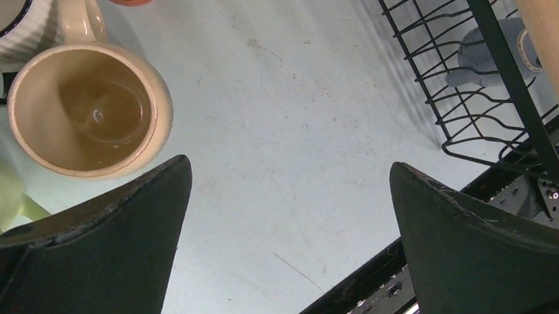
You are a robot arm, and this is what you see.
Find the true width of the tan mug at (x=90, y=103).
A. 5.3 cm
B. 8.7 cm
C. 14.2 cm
B
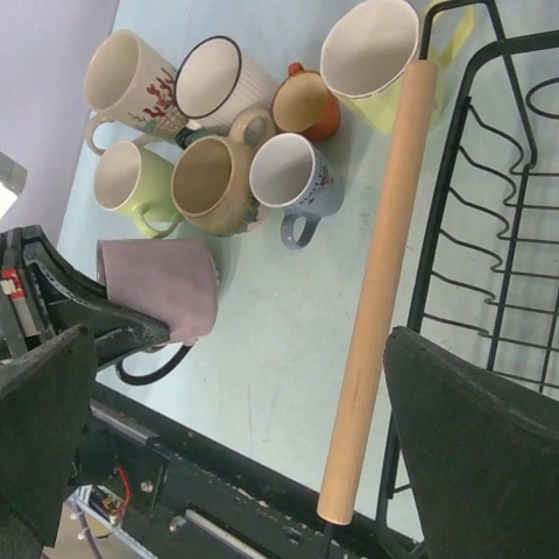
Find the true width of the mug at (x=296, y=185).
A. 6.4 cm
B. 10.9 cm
A
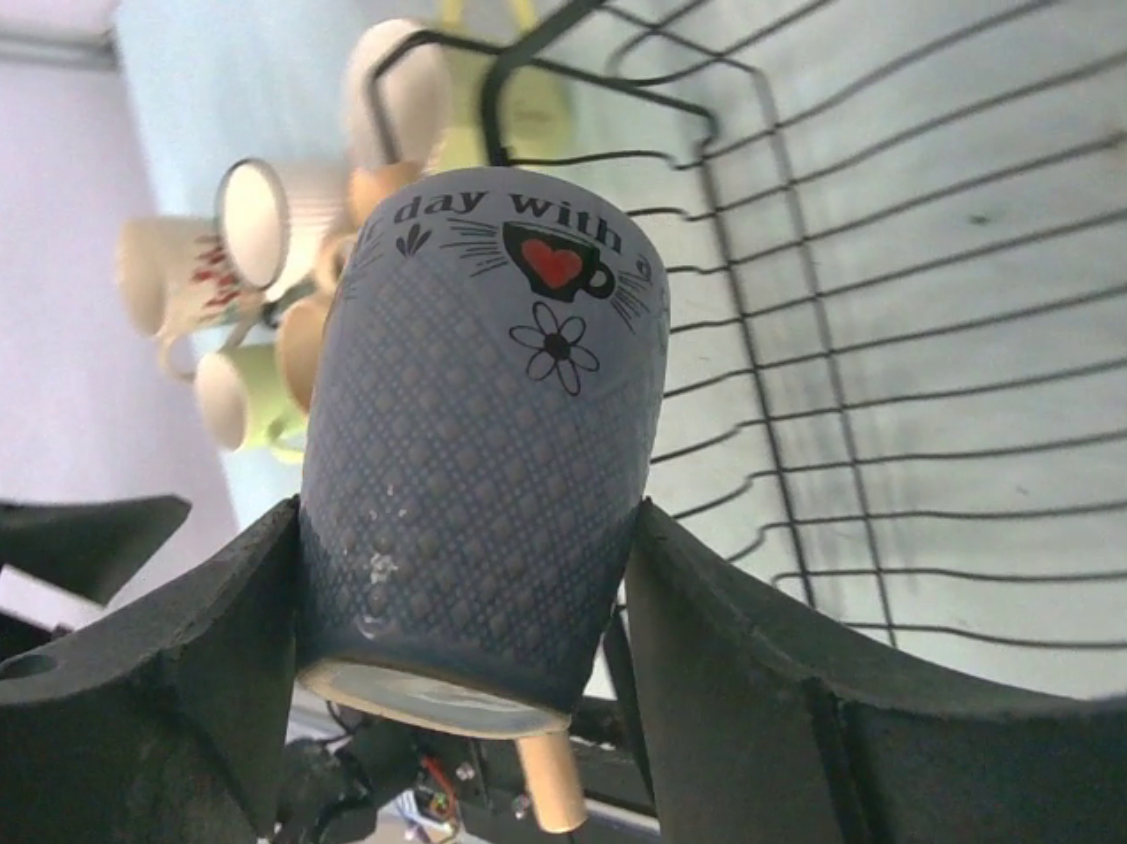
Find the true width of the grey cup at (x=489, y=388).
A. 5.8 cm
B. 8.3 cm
A
